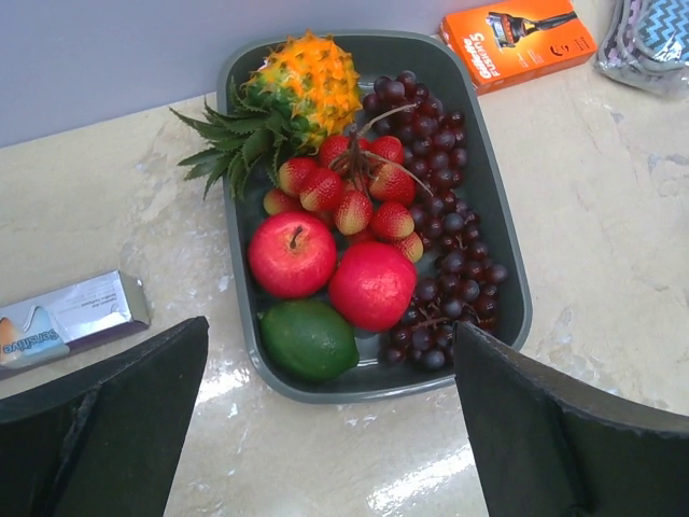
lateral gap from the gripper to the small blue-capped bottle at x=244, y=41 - small blue-capped bottle not visible
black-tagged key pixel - black-tagged key not found
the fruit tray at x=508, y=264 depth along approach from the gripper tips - 18 cm
